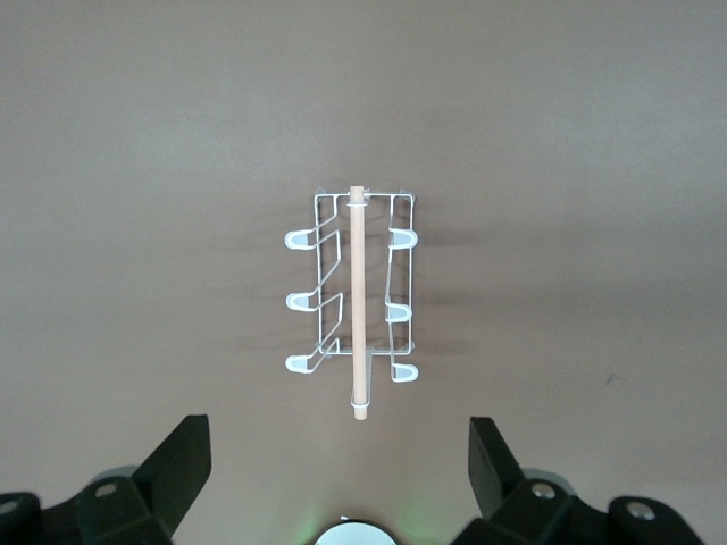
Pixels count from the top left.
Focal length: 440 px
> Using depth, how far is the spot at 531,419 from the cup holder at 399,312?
~13.4 inches
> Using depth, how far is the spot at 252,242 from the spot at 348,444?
~13.5 inches
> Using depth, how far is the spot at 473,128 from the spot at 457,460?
~19.4 inches
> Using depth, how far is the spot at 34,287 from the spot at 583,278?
~31.5 inches
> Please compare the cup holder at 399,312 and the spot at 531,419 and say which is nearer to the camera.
the cup holder at 399,312
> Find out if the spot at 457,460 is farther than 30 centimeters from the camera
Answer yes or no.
yes
